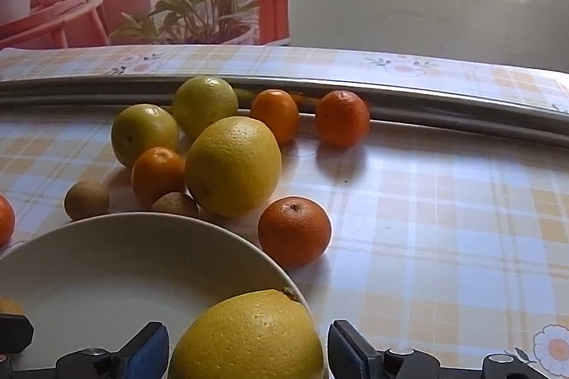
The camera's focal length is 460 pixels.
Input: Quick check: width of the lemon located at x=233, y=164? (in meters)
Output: 0.057 meters
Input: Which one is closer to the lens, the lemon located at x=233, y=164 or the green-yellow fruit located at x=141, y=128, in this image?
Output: the lemon
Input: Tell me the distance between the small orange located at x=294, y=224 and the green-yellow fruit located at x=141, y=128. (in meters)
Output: 0.129 meters
